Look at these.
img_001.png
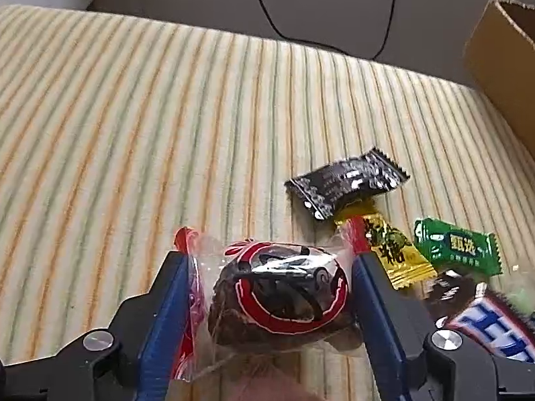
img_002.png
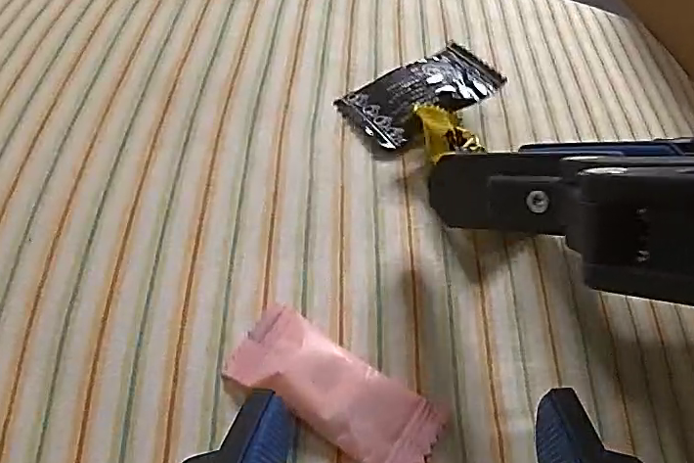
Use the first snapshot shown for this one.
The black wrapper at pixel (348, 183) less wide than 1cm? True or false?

False.

